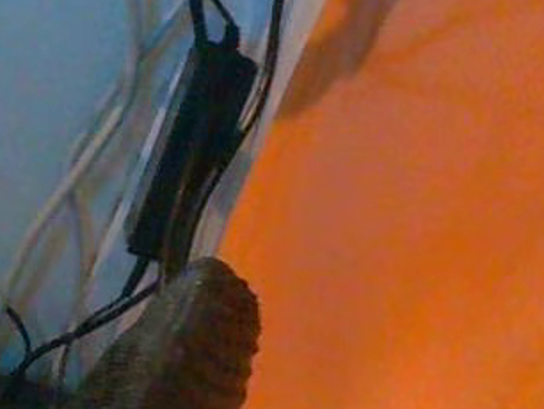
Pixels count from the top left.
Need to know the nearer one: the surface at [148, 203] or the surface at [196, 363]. the surface at [196, 363]
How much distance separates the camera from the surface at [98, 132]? about 18.8 inches
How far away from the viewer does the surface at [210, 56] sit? about 16.5 inches
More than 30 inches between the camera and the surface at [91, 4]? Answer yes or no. no
